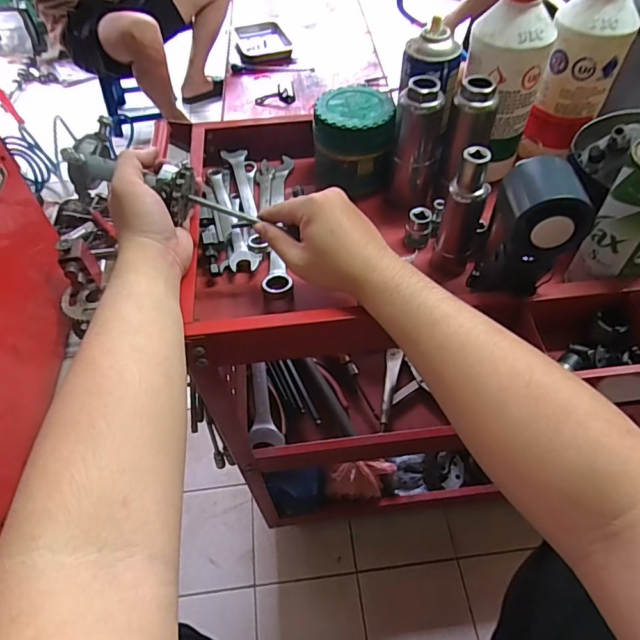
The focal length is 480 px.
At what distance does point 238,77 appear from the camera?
2.025 m

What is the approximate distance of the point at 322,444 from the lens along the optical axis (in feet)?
2.319

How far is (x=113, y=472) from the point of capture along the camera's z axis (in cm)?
26.4

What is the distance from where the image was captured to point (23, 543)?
0.755 ft

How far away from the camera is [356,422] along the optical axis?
752 mm

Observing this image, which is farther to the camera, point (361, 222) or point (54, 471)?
point (361, 222)

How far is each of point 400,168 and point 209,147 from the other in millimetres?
280

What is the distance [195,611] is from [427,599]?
44.9 cm

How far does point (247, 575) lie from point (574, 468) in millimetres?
855

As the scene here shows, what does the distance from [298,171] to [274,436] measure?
39.0 centimetres

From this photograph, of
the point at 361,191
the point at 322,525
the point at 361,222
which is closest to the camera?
the point at 361,222

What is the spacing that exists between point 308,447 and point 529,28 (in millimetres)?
582

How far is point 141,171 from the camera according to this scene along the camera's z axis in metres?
0.442

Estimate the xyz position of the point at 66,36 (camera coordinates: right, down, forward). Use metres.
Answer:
(-0.979, -1.095, 1.838)

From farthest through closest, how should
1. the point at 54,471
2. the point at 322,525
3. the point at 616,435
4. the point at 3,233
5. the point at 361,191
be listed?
the point at 3,233 > the point at 322,525 > the point at 361,191 > the point at 616,435 > the point at 54,471

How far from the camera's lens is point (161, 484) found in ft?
0.930

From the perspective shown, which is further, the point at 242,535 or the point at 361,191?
the point at 242,535

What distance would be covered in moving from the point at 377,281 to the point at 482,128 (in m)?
0.261

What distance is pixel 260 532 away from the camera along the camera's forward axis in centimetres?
100.4

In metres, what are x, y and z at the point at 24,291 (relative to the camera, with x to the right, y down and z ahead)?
(-0.810, -0.078, 1.304)

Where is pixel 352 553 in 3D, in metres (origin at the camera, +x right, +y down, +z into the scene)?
(0.066, 0.478, 0.977)

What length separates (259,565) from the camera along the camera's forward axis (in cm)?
97.1
